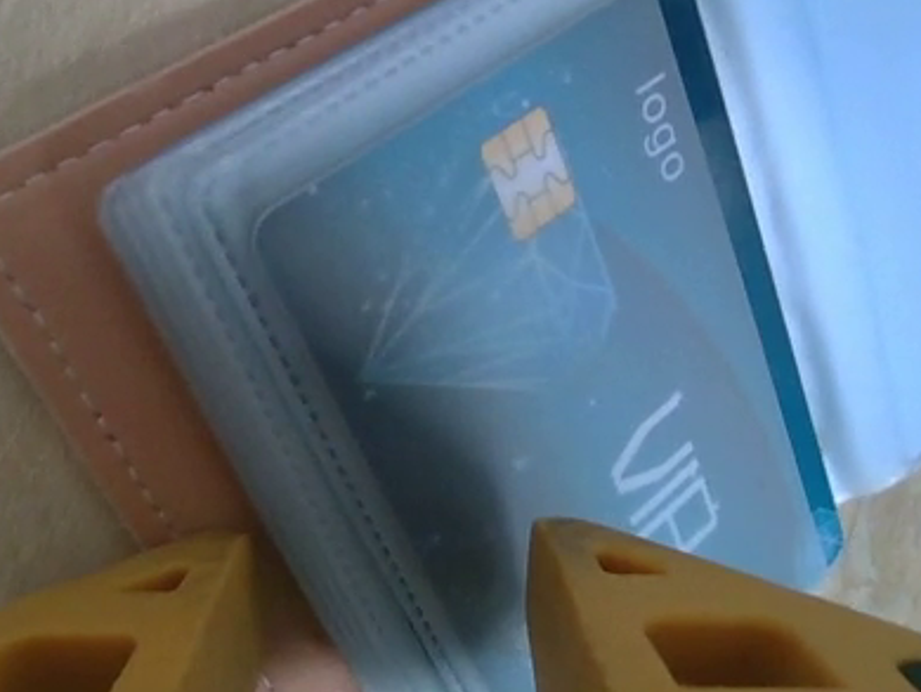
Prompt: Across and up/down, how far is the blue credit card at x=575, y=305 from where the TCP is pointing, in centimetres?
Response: 2.0 right, 2.2 up

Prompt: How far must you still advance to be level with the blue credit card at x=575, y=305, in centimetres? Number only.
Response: 1.4

